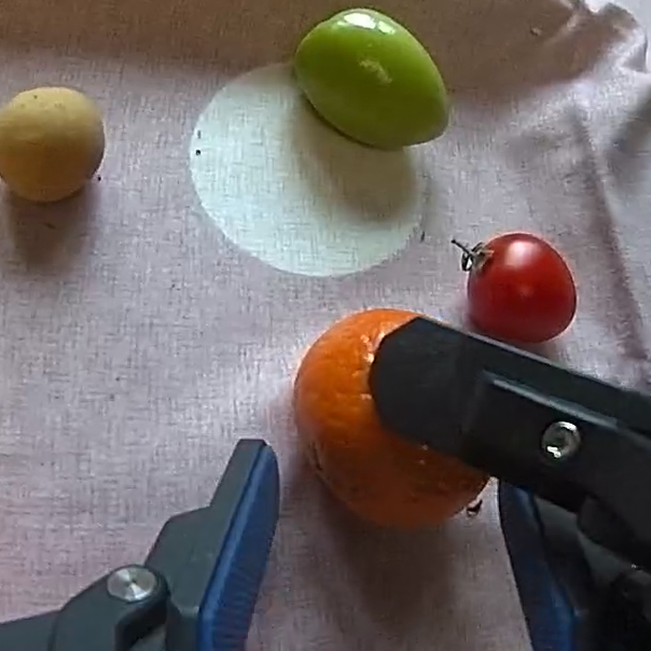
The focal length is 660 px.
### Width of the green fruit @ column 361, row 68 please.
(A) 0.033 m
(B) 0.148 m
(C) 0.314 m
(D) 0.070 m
(A) 0.033 m

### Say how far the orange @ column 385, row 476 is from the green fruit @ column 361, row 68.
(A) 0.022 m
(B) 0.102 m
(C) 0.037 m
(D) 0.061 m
(B) 0.102 m

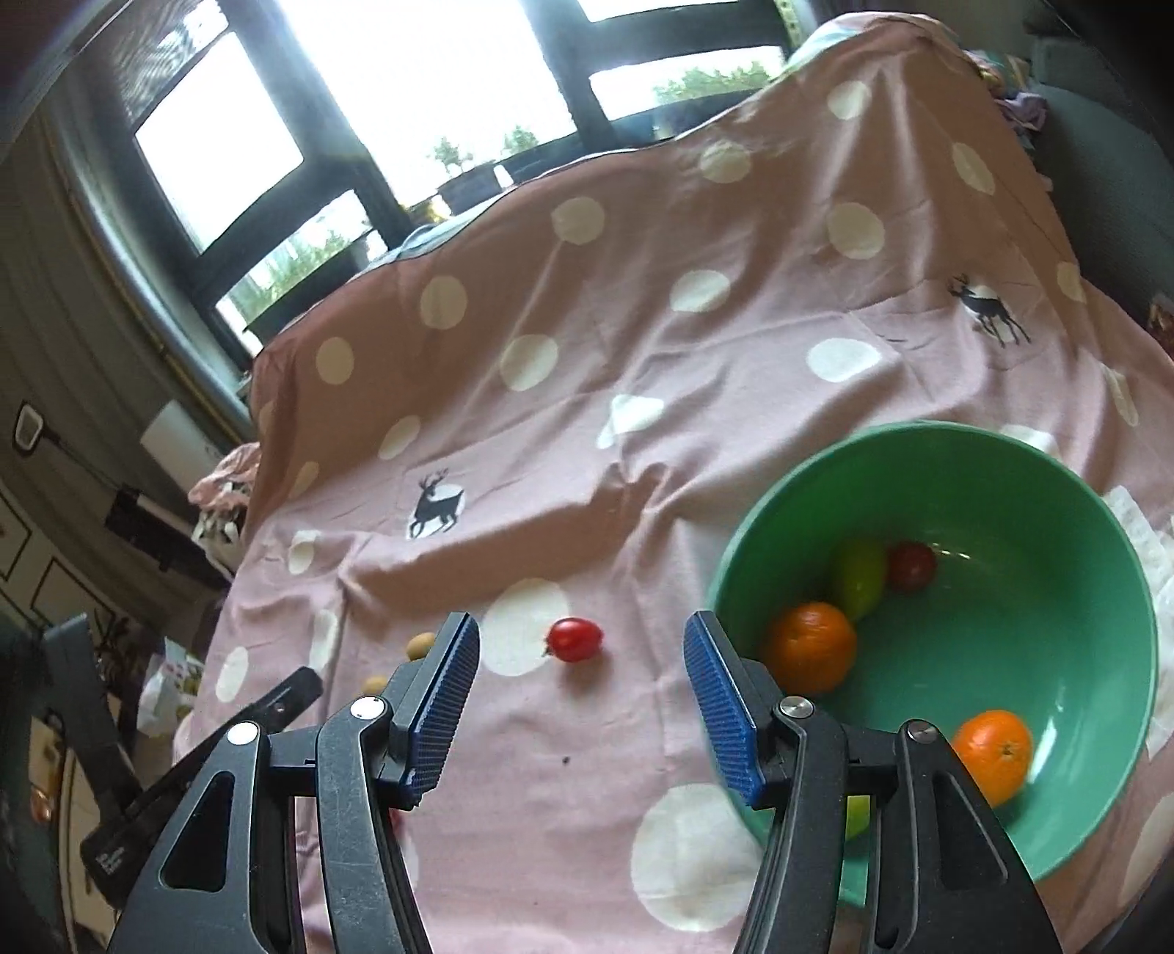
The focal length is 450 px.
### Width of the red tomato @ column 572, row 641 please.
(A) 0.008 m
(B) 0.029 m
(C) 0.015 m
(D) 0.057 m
(B) 0.029 m

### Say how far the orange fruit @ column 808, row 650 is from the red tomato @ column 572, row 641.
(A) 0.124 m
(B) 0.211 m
(A) 0.124 m

